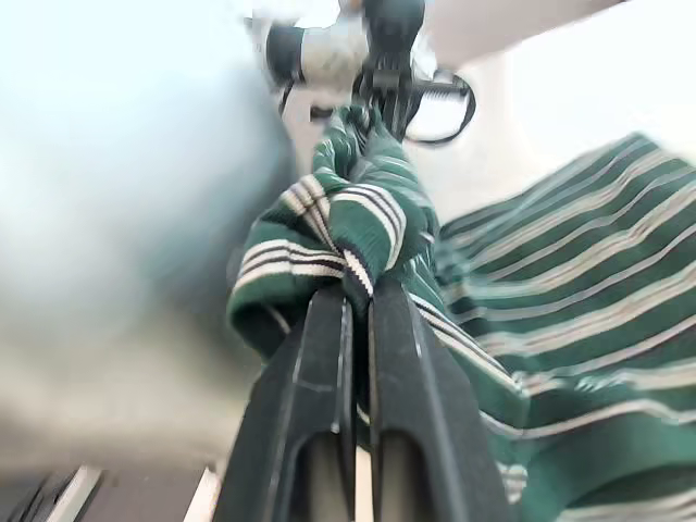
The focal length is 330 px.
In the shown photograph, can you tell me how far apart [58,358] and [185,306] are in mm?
53

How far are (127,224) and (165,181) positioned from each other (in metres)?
0.03

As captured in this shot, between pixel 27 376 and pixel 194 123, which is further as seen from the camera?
pixel 194 123

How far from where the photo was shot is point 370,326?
68 mm

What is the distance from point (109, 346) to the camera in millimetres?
151

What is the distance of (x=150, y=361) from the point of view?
162 millimetres

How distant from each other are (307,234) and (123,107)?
12.8 cm

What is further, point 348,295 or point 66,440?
point 66,440

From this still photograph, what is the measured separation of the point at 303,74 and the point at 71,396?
1.106ft

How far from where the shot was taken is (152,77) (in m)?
0.17

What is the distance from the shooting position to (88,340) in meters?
0.14

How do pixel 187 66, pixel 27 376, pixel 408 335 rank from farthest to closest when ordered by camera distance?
pixel 187 66, pixel 27 376, pixel 408 335

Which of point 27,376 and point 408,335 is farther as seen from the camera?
point 27,376

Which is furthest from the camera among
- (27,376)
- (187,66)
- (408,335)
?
(187,66)

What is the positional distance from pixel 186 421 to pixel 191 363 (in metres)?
0.03

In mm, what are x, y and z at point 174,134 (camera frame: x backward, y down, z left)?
(-179, -75, 96)

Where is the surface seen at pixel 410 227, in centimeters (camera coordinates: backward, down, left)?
(-9.8, -1.4, -1.7)

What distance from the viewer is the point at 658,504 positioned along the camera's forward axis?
0.445 ft

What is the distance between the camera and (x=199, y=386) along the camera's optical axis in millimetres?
178

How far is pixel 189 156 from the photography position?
183mm

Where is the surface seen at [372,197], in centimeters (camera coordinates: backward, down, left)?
(-9.6, -2.2, -0.6)

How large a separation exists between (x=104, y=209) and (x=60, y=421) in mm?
99

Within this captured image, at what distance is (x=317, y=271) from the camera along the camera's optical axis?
84mm
